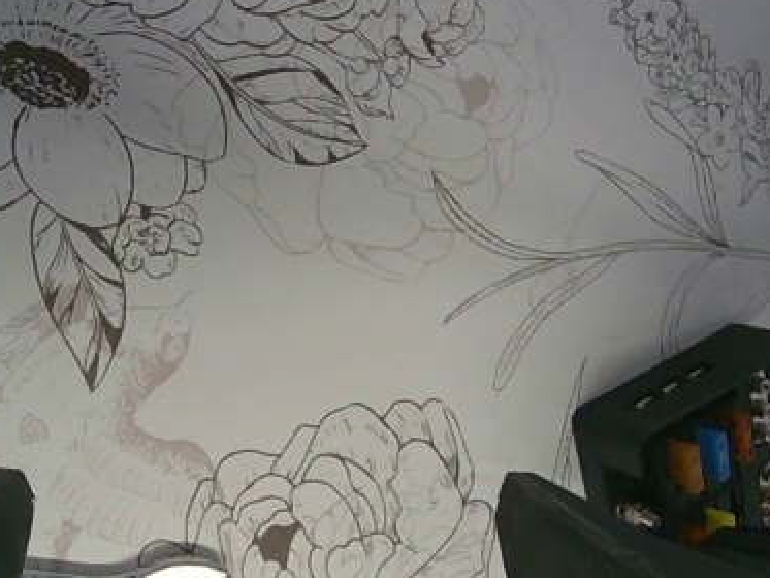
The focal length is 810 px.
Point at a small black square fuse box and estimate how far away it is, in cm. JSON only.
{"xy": [680, 448], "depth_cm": 27.9}
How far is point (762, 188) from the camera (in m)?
0.303
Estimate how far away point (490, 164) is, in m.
0.256
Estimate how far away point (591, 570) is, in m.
0.108
